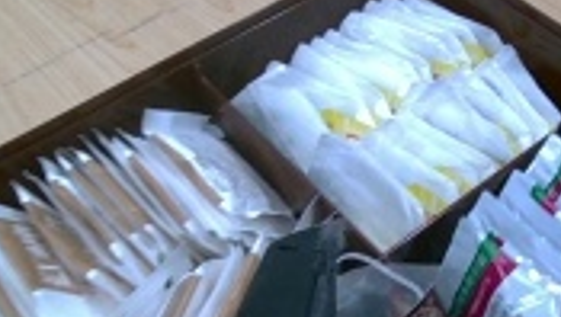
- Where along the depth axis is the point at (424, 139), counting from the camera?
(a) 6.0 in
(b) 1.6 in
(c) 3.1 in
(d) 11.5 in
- (d) 11.5 in
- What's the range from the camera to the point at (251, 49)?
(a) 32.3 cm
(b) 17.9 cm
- (a) 32.3 cm
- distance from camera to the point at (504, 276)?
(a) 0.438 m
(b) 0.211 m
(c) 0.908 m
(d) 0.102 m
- (b) 0.211 m
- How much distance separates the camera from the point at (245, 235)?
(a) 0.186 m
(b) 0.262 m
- (b) 0.262 m
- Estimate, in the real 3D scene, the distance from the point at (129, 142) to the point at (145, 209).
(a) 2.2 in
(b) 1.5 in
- (b) 1.5 in
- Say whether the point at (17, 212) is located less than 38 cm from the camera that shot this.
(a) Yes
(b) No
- (a) Yes
